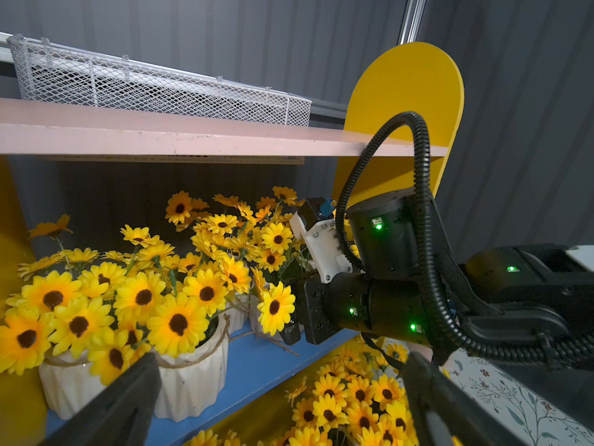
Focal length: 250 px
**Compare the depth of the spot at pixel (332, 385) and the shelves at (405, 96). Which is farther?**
That would be the shelves at (405, 96).

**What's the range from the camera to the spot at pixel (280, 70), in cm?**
52.0 centimeters.

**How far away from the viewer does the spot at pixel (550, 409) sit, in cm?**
50.8 centimeters or so.

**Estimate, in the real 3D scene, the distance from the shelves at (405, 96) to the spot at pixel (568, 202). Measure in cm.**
39.3 centimeters

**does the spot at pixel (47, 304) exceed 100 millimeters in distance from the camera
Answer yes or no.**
Yes

